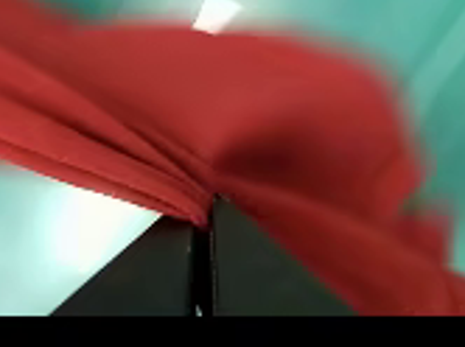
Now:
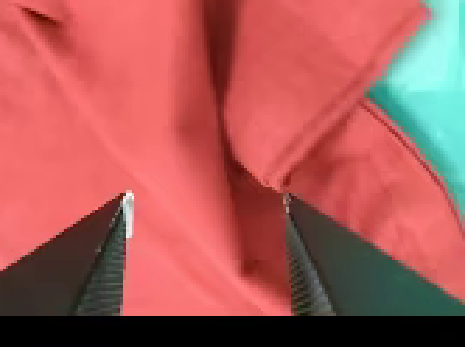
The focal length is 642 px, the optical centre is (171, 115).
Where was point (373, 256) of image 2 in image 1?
on the gripper
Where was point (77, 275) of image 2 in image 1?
on the gripper
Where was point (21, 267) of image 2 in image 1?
on the gripper
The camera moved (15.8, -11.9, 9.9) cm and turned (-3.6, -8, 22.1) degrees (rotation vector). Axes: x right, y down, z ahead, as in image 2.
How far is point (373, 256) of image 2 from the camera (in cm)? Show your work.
Same point in image 1: it moves with the camera, so can't triangulate
Estimated depth: about 12.6 cm
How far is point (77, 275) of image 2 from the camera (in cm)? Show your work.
Same point in image 1: it moves with the camera, so can't triangulate
Estimated depth: about 11.7 cm
